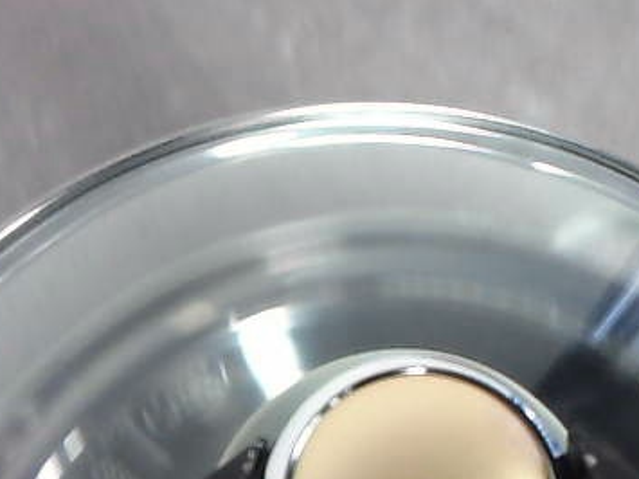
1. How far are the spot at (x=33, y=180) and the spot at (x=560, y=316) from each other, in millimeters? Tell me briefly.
distance from the spot at (x=33, y=180) to the spot at (x=560, y=316) is roughly 326 mm
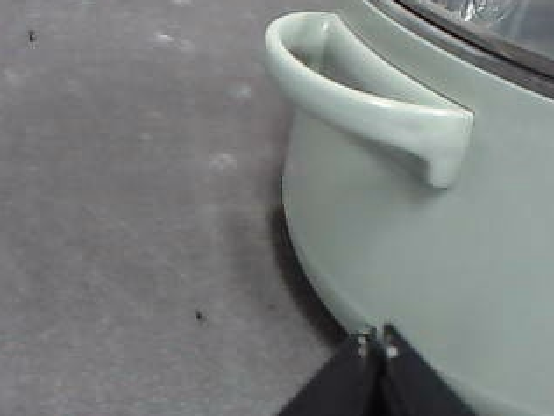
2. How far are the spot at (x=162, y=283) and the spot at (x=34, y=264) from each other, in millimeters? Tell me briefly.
distance from the spot at (x=162, y=283) to the spot at (x=34, y=264) is roughly 51 mm
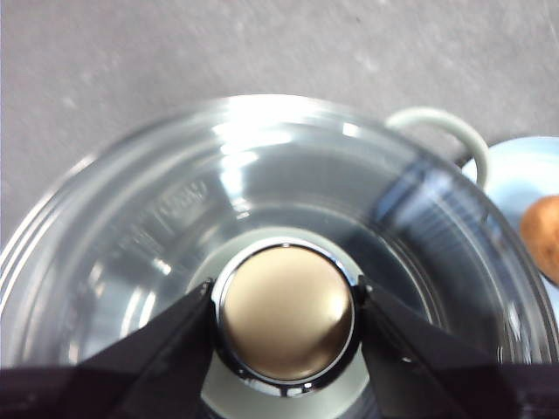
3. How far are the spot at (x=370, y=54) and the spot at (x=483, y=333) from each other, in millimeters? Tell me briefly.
distance from the spot at (x=370, y=54) to the spot at (x=483, y=333) is roughly 304 mm
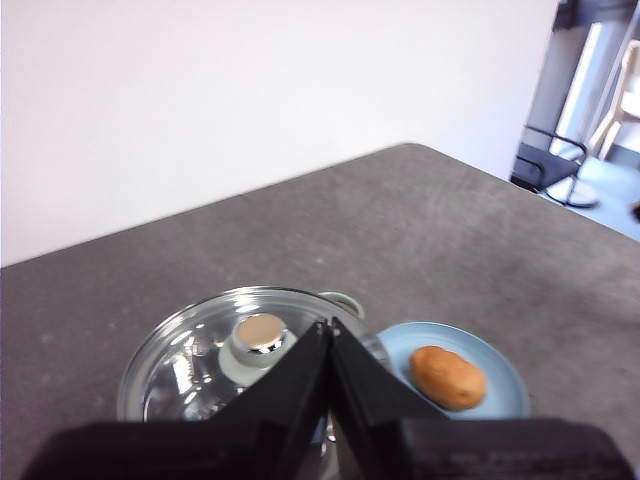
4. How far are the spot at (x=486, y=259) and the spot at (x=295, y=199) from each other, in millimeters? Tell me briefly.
distance from the spot at (x=486, y=259) to the spot at (x=295, y=199) is roughly 399 mm
